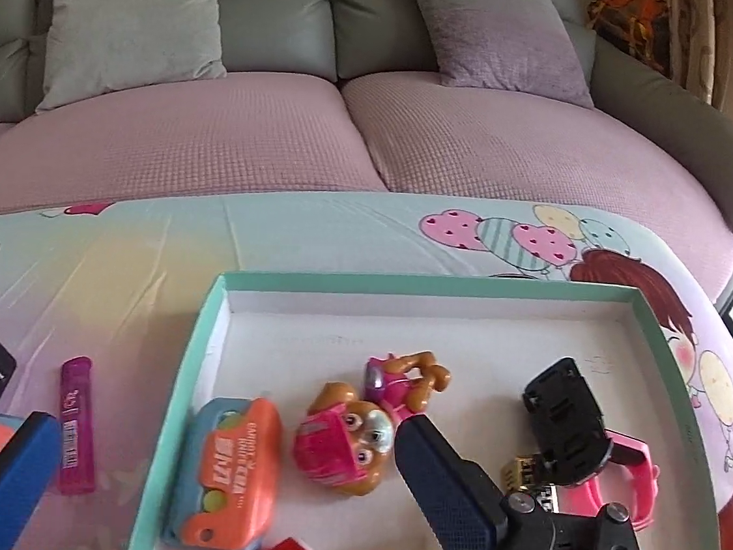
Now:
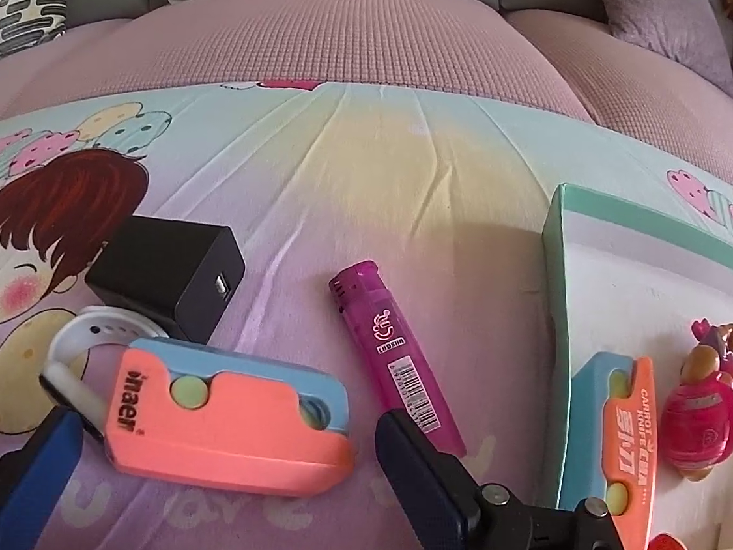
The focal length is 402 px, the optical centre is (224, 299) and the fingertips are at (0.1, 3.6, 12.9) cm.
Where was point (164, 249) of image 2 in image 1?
out of view
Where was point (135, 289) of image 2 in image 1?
out of view
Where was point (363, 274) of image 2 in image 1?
[75, 365]
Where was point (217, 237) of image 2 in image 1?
out of view
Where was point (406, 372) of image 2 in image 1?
[71, 429]
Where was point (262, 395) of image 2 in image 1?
out of view
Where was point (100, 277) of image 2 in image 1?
out of view
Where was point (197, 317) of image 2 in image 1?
out of view
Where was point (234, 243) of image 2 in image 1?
[3, 348]
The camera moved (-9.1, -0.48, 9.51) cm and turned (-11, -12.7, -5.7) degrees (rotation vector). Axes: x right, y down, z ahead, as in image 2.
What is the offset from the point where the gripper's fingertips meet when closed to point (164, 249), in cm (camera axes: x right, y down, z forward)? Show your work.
In image 1: out of view, so can't triangulate
Estimated depth ≈ 14.9 cm
Right of the camera = (x - centre x) × depth / focal length = (164 - 224) × 14.9 / 402 = -2.2 cm
Down from the camera = (y - centre y) × depth / focal length = (249 - 299) × 14.9 / 402 = -1.9 cm
From the fingertips = (right, down, depth) - fingertips = (-2.2, -1.9, 14.9) - (0.1, 3.6, 12.9) = (-2.3, -5.5, 2.0) cm
Between the fingers? no
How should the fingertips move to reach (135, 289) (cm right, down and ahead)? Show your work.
In image 1: out of view, so can't triangulate
Estimated depth ≈ 14.3 cm
Right of the camera = (x - centre x) × depth / focal length = (135 - 224) × 14.3 / 402 = -3.2 cm
Down from the camera = (y - centre y) × depth / focal length = (289 - 299) × 14.3 / 402 = -0.4 cm
From the fingertips = (right, down, depth) - fingertips = (-3.2, -0.4, 14.3) - (0.1, 3.6, 12.9) = (-3.3, -4.0, 1.4) cm
Between the fingers? no
